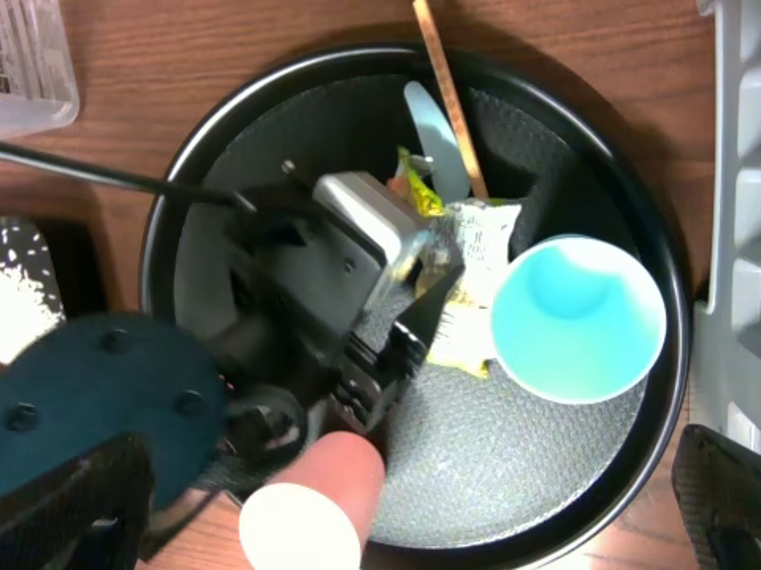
To push the light blue cup off the nearer of the photo's left and right edges, which side of it do I poke, right or left? Answer in JSON.
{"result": "left"}
Should the camera swing right or left to bring the light blue cup toward the centre of the view? Answer in JSON.
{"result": "right"}
